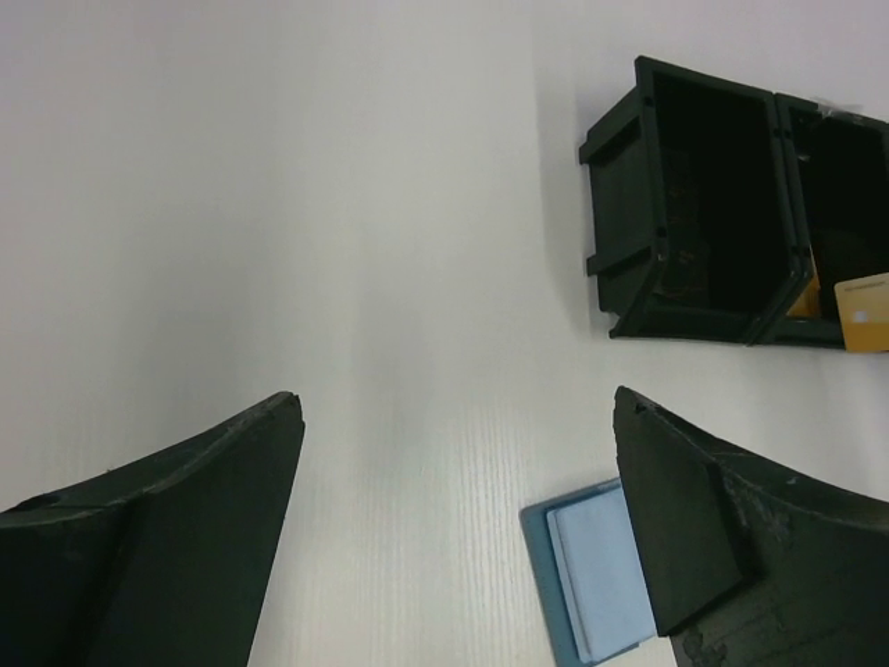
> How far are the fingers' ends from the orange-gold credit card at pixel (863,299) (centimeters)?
Roughly 38.9 cm
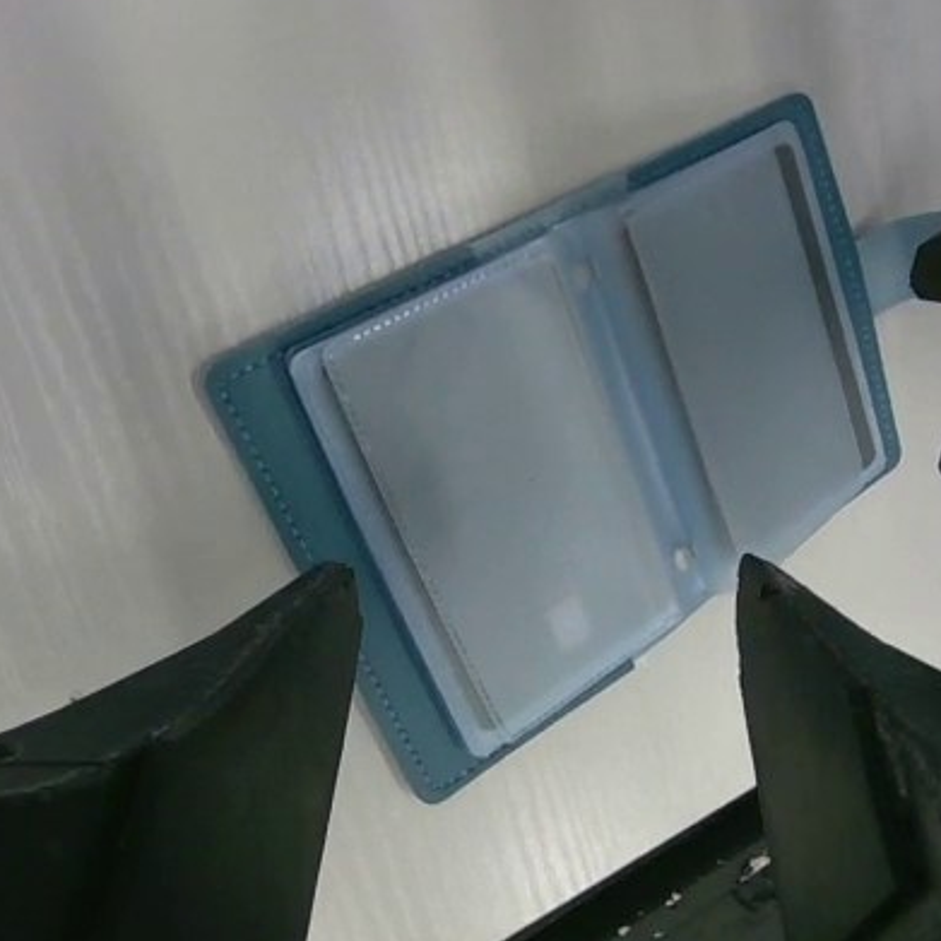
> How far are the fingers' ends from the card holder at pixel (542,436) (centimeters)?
Roughly 5.3 cm
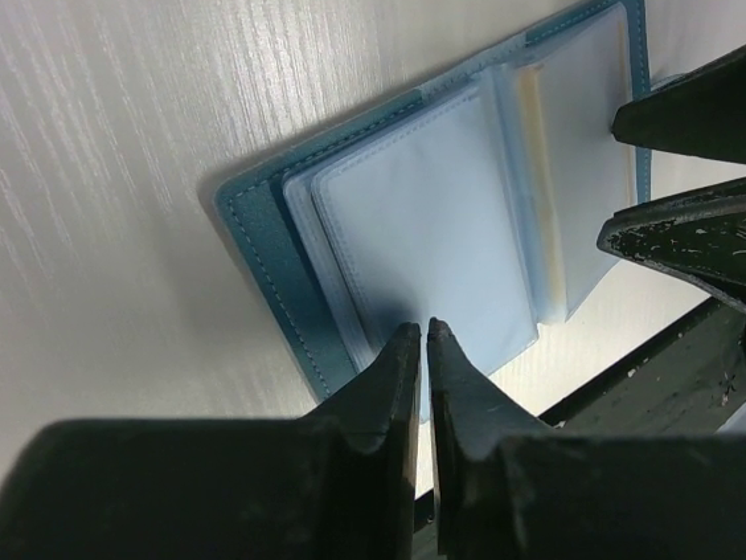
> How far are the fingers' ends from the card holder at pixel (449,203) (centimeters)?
Roughly 3.8 cm
